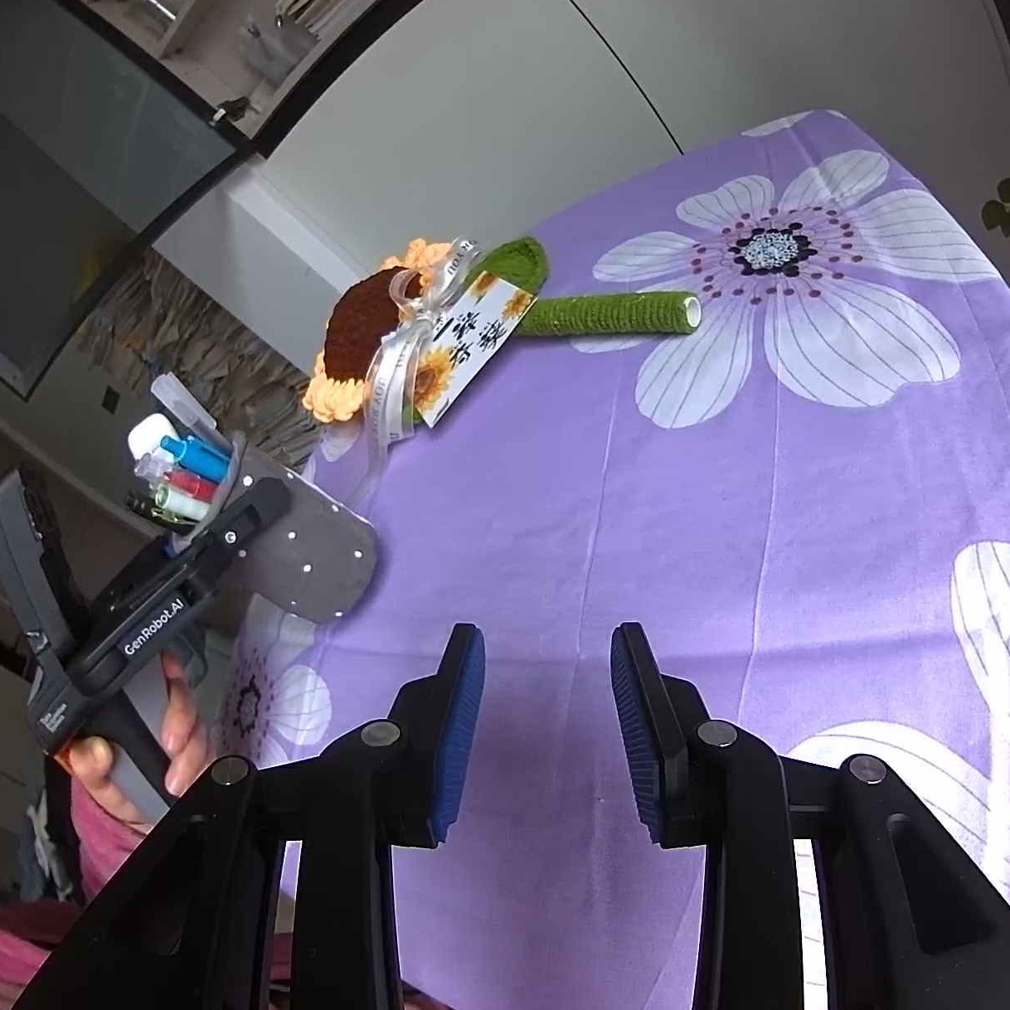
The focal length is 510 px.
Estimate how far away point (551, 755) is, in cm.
17.3
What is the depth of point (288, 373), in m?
1.038
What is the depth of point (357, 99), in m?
0.496
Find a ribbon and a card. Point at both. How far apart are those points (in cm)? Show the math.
Ribbon: pixel (388, 411), depth ≈ 34.6 cm
Card: pixel (480, 321), depth ≈ 33.7 cm
Difference across the image ≈ 9.0 cm
Depth difference = 34.6 - 33.7 = 0.9 cm
Straight-line distance = sqrt(difference across the image^2 + depth difference^2) = sqrt(9.0^2 + 0.9^2) = 9.0 cm
